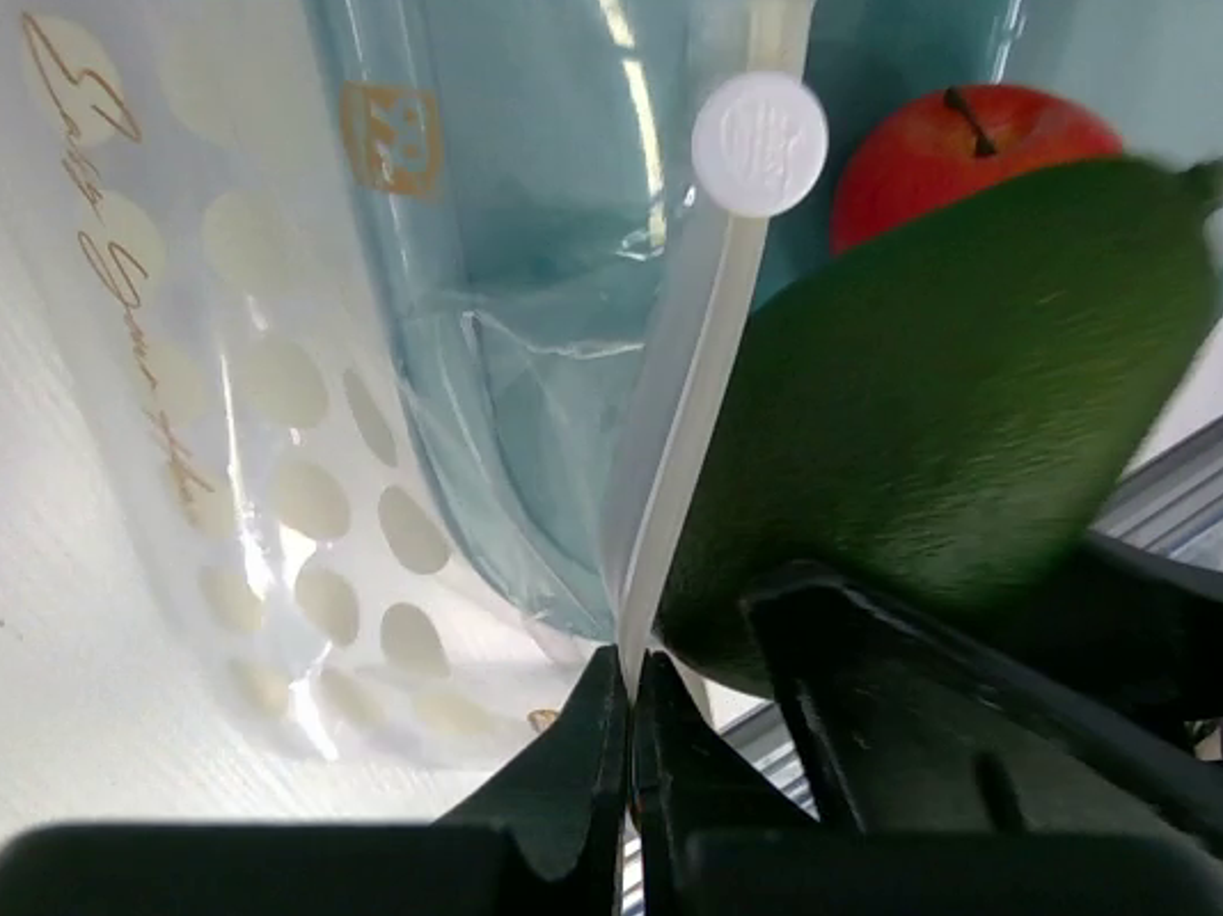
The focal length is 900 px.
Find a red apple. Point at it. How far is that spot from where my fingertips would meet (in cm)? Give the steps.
Where the fingertips would meet: at (637, 662), depth ≈ 14.9 cm
Red apple: at (953, 143), depth ≈ 22.8 cm
Forward = object depth - fingertip depth = 22.8 - 14.9 = 7.9 cm
Right of the fingertips ≈ 8.0 cm
Down from the fingertips ≈ -12.3 cm
Straight-line distance = sqrt(forward^2 + right^2 + down^2) = sqrt(7.9^2 + 8.0^2 + (-12.3)^2) = 16.7 cm
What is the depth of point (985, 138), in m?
0.23
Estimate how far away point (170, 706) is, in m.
0.26
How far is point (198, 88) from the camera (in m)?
0.17
